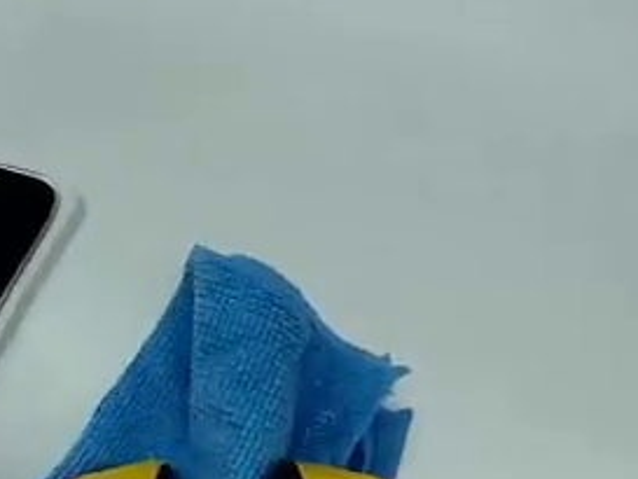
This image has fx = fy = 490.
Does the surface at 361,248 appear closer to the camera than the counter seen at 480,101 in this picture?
yes
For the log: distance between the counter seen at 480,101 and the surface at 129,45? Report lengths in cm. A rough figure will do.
17
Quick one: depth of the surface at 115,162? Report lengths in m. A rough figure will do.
0.17
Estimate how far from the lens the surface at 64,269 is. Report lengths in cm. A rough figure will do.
15
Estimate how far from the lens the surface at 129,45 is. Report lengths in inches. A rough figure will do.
9
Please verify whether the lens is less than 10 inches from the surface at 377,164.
yes
